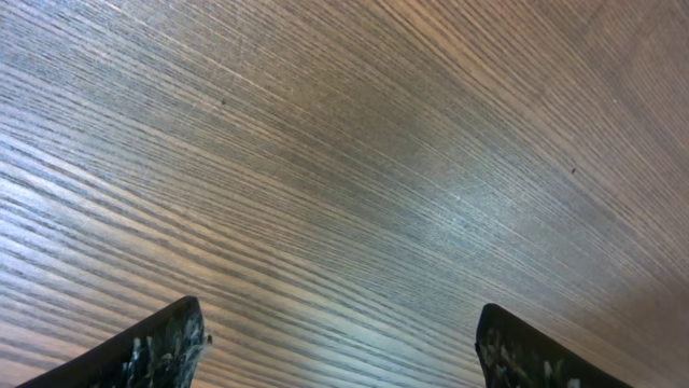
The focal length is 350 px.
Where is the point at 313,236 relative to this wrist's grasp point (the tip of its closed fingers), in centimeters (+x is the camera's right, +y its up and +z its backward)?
(-1.5, 1.3, -8.4)

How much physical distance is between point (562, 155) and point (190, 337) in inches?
8.45

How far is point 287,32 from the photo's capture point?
5.63 inches

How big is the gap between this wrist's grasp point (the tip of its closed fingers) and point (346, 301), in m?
0.107

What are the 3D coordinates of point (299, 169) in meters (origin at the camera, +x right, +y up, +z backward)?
(-0.021, 0.012, -0.165)

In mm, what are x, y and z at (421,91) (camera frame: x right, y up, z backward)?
(37, 50, -168)

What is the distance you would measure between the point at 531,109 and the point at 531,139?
0.057ft

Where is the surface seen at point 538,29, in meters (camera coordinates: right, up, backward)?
(0.097, 0.083, -0.174)

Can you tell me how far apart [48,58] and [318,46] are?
3.90 inches

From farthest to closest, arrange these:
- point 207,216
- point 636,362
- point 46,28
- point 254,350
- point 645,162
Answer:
point 636,362 → point 645,162 → point 254,350 → point 207,216 → point 46,28

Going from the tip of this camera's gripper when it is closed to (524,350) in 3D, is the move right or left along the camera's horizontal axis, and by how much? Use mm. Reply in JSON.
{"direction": "right", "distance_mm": 39}

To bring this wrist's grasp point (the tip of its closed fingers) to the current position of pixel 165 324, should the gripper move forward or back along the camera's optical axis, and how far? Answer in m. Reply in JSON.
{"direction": "back", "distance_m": 0.019}

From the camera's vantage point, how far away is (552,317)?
0.257 meters

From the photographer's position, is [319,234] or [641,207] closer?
[319,234]

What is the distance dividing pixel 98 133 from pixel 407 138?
134 millimetres

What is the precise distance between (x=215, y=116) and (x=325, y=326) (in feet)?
0.422

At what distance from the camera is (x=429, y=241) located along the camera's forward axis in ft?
0.658

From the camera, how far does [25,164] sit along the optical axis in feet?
0.437

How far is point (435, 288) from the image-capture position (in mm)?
214

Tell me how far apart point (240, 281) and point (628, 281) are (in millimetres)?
290

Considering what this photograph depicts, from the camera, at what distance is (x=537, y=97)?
0.188 m

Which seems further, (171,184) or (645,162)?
(645,162)

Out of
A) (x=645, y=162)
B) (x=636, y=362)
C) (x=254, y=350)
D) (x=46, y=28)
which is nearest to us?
(x=46, y=28)

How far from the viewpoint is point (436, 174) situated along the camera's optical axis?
18.6 cm

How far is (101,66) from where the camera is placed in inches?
5.10

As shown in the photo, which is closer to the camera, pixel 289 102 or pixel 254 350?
pixel 289 102

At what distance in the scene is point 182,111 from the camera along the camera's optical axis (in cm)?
14.2
